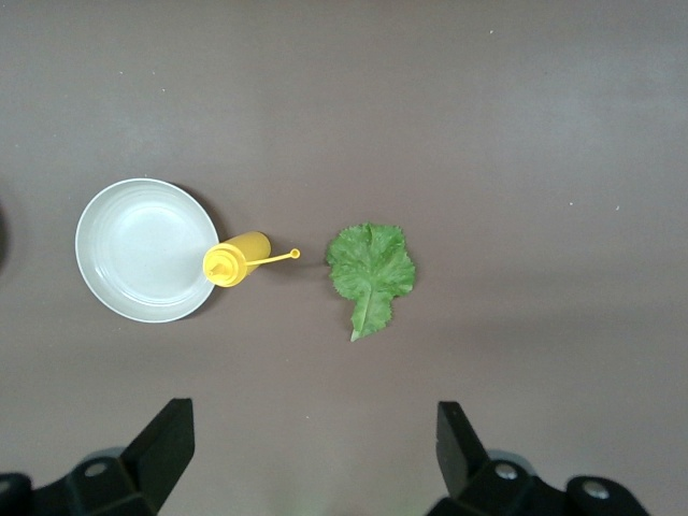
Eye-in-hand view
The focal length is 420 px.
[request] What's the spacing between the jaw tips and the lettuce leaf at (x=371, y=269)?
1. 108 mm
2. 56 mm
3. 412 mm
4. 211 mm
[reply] 3
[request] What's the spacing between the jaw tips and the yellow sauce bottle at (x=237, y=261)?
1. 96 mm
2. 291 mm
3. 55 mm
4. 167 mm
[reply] 2
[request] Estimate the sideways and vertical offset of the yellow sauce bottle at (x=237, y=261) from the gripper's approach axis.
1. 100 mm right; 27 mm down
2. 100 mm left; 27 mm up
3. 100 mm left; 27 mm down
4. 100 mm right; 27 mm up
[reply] 2
